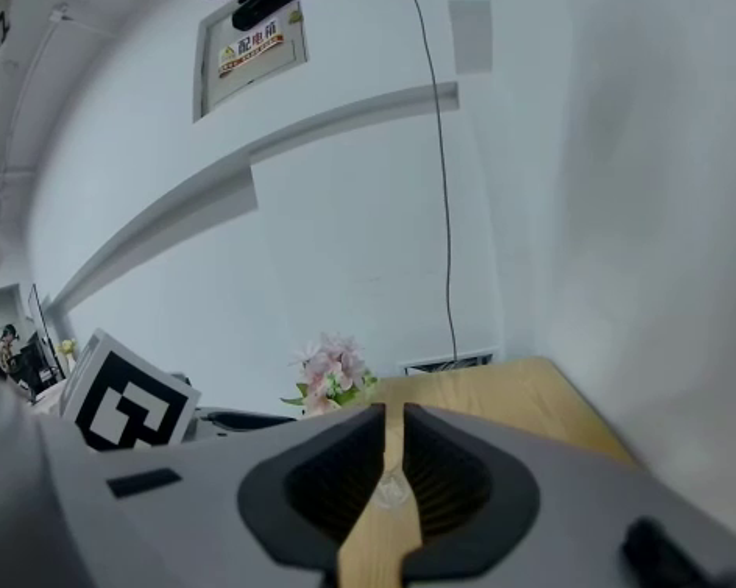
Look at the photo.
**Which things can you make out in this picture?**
I can see a dark gripper, a bunch of flowers, a black and white square marker, a wooden surface, a hanging cable and a wall panel with a Chinese sign.

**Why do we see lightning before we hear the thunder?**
Light travels much faster than sound, so the flash reaches us first.

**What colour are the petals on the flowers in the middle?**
The petals are pale pink.

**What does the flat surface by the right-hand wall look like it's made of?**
It looks like it's made of light-coloured wood.

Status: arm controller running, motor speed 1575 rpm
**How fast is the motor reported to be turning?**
The motor is reported to be turning at 1575 rpm.

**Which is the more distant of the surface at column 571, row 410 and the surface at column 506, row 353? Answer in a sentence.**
The surface at column 506, row 353 is deeper.

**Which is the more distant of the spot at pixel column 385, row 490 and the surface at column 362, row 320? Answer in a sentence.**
The surface at column 362, row 320 is farther.

